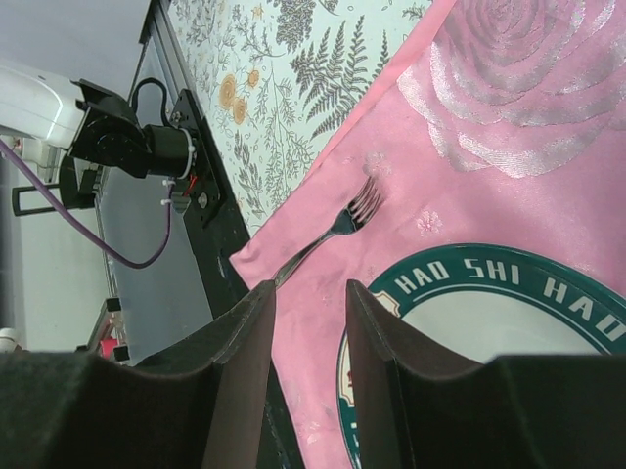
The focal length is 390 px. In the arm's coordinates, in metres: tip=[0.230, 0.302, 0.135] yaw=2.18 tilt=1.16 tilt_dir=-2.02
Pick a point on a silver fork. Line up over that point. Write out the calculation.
Silver fork: pixel (364, 205)
Going straight down, the gripper lands at: (447, 279)
Offset right in the image: about -0.072 m
Offset up in the image: about 0.050 m
Image right, in the arm's axes = (cos(yaw), sin(yaw)) = (cos(2.18), sin(2.18)) = (-0.572, 0.820)
Image up, in the arm's axes = (-sin(yaw), cos(yaw)) = (-0.820, -0.572)
Move = offset right * image right + offset up * image up = -0.072 * (-0.572, 0.820) + 0.050 * (-0.820, -0.572) = (0.000, -0.088) m
New position = tip + move = (0.230, 0.302) + (0.000, -0.088) = (0.230, 0.214) m
Distance to move = sqrt(0.000^2 + (-0.088)^2) = 0.088 m
Lined up already (within 0.02 m)? 0.088 >= 0.02, so no
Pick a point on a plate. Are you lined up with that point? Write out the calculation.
Plate: pixel (485, 300)
Going straight down, the gripper lands at: (447, 279)
Offset right in the image: about 0.018 m
Offset up in the image: about -0.010 m
Image right, in the arm's axes = (cos(yaw), sin(yaw)) = (cos(2.18), sin(2.18)) = (-0.572, 0.820)
Image up, in the arm's axes = (-sin(yaw), cos(yaw)) = (-0.820, -0.572)
Move = offset right * image right + offset up * image up = 0.018 * (-0.572, 0.820) + (-0.010) * (-0.820, -0.572) = (-0.002, 0.020) m
New position = tip + move = (0.230, 0.302) + (-0.002, 0.020) = (0.228, 0.322) m
Distance to move = sqrt((-0.002)^2 + 0.020^2) = 0.02010 m
Lined up (within 0.02 m)? 0.02010 >= 0.02, so no
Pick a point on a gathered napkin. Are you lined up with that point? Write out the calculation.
Gathered napkin: pixel (487, 132)
Going straight down, the gripper lands at: (447, 279)
Offset right in the image: about 0.022 m
Offset up in the image: about 0.080 m
Image right, in the arm's axes = (cos(yaw), sin(yaw)) = (cos(2.18), sin(2.18)) = (-0.572, 0.820)
Image up, in the arm's axes = (-sin(yaw), cos(yaw)) = (-0.820, -0.572)
Move = offset right * image right + offset up * image up = 0.022 * (-0.572, 0.820) + 0.080 * (-0.820, -0.572) = (-0.078, -0.028) m
New position = tip + move = (0.230, 0.302) + (-0.078, -0.028) = (0.152, 0.274) m
Distance to move = sqrt((-0.078)^2 + (-0.028)^2) = 0.083 m
Lined up (within 0.02 m)? 0.083 >= 0.02, so no
